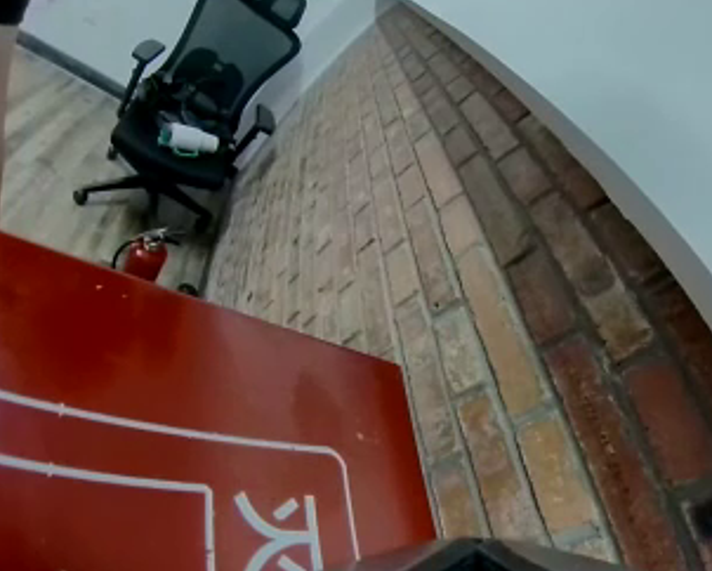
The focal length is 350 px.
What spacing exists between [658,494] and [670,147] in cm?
26.0

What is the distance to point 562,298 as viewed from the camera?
328mm

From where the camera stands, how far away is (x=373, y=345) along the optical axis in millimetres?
543

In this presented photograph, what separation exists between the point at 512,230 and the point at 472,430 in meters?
0.255

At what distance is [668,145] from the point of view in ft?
0.545

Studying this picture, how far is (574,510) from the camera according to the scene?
0.734 feet

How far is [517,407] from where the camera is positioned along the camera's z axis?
0.315m

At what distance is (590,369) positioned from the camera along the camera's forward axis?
0.271 m

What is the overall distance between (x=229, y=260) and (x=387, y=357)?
3.828 feet

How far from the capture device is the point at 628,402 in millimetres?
230

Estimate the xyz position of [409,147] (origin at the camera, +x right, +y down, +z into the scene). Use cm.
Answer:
(9.8, -28.8, 74.4)

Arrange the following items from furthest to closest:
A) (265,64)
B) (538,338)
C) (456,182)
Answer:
(265,64) > (456,182) > (538,338)

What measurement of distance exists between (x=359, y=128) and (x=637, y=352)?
3.155 ft

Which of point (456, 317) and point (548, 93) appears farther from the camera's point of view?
point (456, 317)

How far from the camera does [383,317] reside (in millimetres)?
555

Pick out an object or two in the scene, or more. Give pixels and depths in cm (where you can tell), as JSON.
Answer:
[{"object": "box", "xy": [90, 430]}, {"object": "black office chair", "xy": [208, 76], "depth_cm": 164.7}]

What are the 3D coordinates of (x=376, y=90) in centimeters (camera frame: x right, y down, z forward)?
(3.4, -60.5, 110.9)

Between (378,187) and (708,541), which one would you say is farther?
(378,187)
